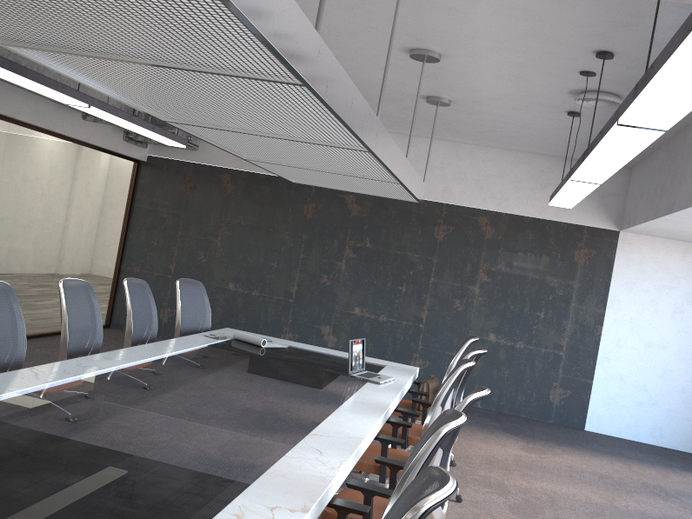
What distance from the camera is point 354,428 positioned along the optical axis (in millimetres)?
4248

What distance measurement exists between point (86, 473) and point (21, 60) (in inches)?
184

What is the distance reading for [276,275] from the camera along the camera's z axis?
1057 cm

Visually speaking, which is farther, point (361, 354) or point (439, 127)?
point (439, 127)

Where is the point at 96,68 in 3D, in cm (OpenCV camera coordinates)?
(-112, -86, 344)

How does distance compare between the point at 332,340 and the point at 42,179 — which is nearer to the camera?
the point at 42,179

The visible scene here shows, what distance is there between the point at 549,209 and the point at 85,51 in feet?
25.5

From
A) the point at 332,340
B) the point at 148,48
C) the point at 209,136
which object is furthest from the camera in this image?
the point at 332,340

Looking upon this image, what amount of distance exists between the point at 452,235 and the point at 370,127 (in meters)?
6.03

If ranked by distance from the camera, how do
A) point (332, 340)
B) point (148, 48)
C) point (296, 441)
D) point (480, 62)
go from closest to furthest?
1. point (148, 48)
2. point (296, 441)
3. point (480, 62)
4. point (332, 340)

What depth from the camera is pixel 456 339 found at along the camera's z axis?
10.1 meters

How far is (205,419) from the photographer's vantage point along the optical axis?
3.85 meters

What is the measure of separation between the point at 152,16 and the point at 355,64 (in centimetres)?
466

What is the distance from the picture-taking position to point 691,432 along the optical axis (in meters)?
9.58

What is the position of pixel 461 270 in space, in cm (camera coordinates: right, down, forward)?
(150, 15, 1012)

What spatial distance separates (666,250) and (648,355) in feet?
4.34

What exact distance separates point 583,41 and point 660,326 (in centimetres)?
557

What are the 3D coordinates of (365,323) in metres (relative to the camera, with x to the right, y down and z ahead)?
(0.26, 0.86, 10.34)

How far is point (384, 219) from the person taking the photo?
10.3 metres

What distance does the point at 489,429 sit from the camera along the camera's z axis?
28.8 feet

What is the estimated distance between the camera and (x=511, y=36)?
17.4 feet

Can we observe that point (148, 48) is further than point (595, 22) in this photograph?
No

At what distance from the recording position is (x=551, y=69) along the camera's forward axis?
235 inches
